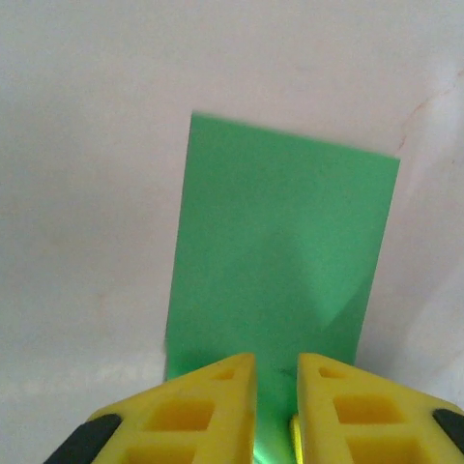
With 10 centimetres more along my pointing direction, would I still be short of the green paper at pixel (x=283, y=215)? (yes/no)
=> no
